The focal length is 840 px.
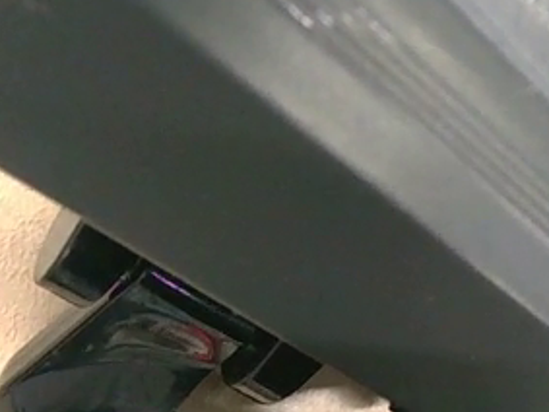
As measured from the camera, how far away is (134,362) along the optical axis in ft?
0.37

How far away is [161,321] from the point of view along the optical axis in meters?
0.10

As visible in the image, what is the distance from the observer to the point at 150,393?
0.380 feet

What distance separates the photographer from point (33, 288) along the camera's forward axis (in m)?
0.14

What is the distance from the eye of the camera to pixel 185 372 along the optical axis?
0.370 feet
